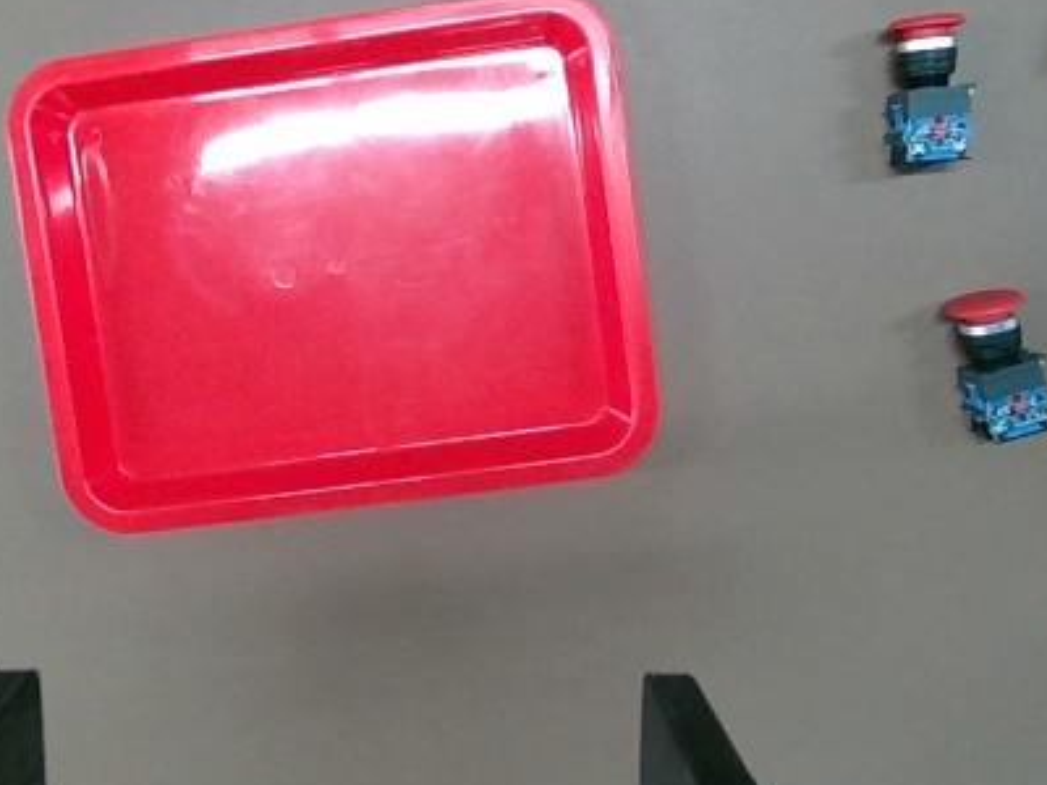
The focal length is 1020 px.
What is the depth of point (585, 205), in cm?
56.5
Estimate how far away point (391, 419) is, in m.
0.576
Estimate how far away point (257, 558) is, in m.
0.589
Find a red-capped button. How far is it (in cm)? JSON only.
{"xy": [985, 307], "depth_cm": 54.1}
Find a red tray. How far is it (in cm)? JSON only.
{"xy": [338, 273], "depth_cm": 57.3}
